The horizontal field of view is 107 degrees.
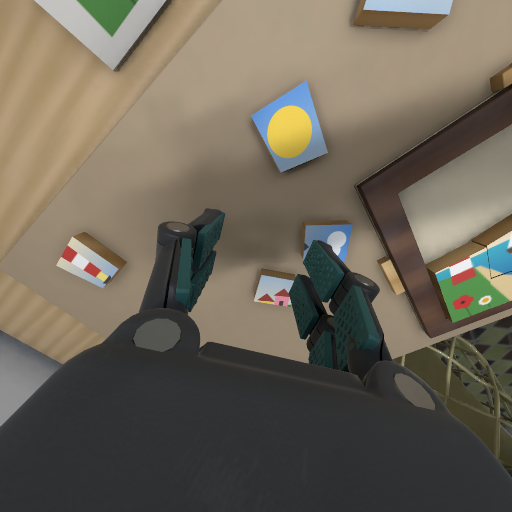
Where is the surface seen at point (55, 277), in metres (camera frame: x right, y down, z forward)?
(-0.236, 0.025, 0.222)

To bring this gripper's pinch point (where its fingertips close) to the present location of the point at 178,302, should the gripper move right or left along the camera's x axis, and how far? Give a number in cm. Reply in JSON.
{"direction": "left", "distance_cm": 2.4}

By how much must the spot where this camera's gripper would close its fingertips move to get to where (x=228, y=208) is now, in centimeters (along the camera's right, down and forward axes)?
(-2.9, -5.3, 5.4)

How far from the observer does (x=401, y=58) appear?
134mm

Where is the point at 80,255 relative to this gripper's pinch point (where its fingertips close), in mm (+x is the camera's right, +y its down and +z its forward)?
(-180, -8, 62)

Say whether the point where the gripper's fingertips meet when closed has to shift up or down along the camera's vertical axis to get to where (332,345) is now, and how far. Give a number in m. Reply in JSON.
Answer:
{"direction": "down", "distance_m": 0.036}

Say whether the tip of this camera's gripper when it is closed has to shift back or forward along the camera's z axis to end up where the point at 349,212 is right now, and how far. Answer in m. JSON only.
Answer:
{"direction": "forward", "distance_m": 0.054}

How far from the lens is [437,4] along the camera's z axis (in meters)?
0.112

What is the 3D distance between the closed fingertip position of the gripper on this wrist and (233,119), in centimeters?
12.1

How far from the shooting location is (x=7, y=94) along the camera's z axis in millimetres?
154

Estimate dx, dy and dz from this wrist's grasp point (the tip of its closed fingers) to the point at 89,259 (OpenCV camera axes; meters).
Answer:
(-0.172, -0.004, 0.063)

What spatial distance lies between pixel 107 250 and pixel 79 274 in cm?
3.9

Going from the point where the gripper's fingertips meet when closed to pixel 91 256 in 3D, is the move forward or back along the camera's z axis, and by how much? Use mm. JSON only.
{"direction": "forward", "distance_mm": 62}

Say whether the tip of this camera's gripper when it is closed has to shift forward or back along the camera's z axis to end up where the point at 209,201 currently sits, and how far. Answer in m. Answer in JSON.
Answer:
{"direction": "forward", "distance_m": 0.051}

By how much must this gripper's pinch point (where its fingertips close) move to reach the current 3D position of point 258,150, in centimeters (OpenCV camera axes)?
(0.0, -9.7, 3.2)

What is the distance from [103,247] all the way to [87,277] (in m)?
0.038

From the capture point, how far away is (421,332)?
25.3 cm

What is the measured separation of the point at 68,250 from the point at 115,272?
0.046m

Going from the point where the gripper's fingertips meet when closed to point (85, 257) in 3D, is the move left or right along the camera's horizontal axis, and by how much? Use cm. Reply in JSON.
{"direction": "left", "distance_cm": 17.5}

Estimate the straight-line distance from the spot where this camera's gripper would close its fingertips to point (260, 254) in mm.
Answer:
76
